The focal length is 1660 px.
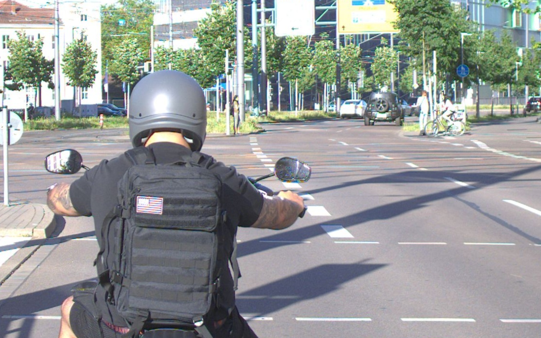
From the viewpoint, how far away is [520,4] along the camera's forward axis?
70.1 meters

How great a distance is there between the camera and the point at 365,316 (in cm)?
1154

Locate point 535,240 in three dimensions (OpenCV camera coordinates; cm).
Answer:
(284, 76, 1790)

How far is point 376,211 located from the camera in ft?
69.7

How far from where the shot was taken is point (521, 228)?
63.1 ft

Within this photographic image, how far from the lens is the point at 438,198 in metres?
24.1

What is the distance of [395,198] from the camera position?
23986 mm

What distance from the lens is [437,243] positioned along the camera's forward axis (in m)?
17.3

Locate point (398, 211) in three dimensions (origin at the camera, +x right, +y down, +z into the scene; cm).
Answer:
(163, 54, 2117)

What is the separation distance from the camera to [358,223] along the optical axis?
19.7 meters

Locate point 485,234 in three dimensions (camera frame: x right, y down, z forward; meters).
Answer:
(2.38, 0.72, 18.54)

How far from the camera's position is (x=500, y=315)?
11762 millimetres

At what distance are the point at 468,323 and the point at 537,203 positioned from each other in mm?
12010
